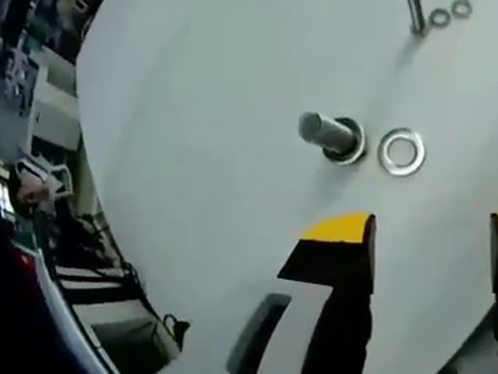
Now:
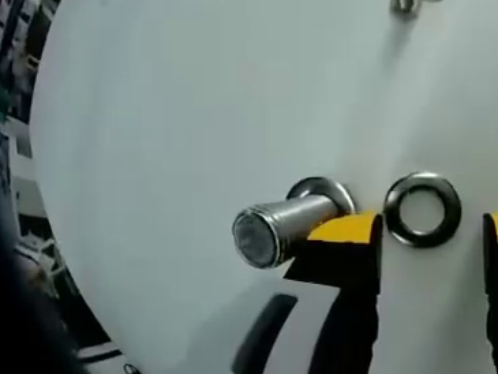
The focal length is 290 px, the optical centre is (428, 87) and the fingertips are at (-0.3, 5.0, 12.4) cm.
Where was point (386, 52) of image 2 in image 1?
[398, 62]
